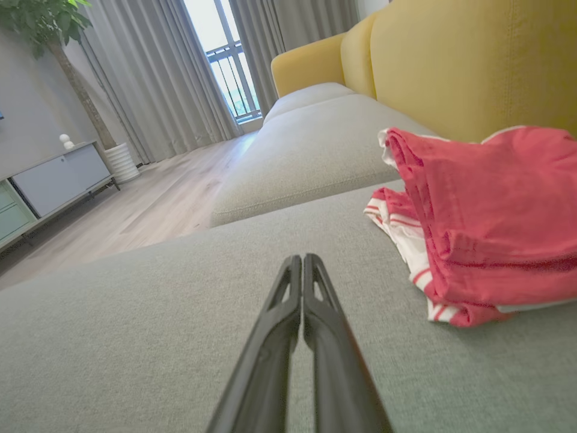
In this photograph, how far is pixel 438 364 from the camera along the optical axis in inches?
6.46

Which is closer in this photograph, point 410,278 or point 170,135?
point 410,278

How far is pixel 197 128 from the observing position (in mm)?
3771

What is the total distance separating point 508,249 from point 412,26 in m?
0.832

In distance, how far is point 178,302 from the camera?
287mm

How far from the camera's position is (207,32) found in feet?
11.285

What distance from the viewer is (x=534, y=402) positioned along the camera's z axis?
13.4 centimetres

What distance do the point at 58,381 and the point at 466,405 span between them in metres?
0.310

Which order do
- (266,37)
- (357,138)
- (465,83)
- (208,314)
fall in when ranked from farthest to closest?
(266,37)
(357,138)
(465,83)
(208,314)

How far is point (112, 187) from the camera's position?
317.7 centimetres

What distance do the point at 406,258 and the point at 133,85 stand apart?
411.8 cm

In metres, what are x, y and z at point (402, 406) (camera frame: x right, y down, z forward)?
(0.062, 0.104, 0.151)

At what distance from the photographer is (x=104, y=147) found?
3.148 m

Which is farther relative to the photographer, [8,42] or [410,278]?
[8,42]

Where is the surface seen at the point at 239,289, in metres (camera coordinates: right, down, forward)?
(-0.046, 0.069, 0.275)

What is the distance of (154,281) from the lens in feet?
1.125

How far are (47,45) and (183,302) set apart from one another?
11.663 feet

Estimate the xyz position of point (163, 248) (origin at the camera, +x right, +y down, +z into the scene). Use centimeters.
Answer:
(-18.4, 4.8, 44.0)

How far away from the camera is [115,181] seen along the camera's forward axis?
2.946 m

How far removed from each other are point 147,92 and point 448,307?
411.9cm

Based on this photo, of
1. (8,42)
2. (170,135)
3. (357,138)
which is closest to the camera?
(357,138)

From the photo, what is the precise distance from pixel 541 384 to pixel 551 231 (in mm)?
94

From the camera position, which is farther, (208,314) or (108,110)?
(108,110)
